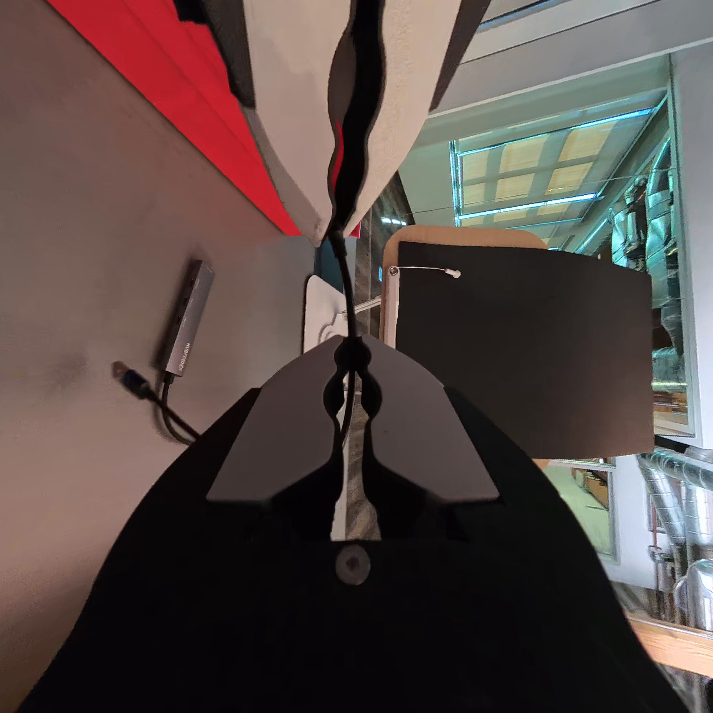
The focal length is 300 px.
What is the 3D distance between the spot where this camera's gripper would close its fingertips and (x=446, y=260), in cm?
32.2

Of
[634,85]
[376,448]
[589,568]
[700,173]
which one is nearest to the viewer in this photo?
[589,568]

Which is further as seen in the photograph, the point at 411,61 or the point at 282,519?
the point at 411,61

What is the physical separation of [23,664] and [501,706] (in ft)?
0.917

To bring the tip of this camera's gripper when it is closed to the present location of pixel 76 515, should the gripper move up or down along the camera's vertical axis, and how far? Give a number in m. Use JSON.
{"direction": "down", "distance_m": 0.110}

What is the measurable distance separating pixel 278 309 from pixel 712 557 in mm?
3882

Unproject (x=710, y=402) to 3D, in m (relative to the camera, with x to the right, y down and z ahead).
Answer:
(2.388, 0.312, 2.019)

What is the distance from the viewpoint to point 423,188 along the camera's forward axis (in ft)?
14.574

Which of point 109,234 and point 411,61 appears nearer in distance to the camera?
point 411,61

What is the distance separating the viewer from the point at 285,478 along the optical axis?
69 mm

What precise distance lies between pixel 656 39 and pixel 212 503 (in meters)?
3.869

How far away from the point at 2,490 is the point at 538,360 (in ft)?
1.688

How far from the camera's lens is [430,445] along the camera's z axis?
0.077 metres

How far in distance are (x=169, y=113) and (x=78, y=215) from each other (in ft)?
0.385

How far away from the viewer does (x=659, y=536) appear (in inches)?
118.69

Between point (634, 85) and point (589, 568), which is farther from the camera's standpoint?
point (634, 85)

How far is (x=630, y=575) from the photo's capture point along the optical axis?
3.083 meters

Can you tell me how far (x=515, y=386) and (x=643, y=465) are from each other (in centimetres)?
347.0

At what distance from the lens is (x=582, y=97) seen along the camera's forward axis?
2636 mm

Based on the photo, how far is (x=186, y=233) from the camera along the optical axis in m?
0.267

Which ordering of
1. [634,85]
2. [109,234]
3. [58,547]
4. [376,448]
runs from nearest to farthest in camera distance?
1. [376,448]
2. [58,547]
3. [109,234]
4. [634,85]

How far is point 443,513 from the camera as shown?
62 millimetres

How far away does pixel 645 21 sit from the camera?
87.23 inches

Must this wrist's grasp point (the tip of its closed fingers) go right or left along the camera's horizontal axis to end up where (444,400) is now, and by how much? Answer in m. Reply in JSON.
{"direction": "right", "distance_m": 0.028}

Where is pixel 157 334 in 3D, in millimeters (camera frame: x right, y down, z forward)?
(-161, -18, 243)

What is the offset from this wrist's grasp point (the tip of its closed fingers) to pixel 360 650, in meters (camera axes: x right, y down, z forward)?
(0.002, 0.047, -0.104)

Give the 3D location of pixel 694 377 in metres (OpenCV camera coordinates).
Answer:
(2.355, 0.149, 2.083)
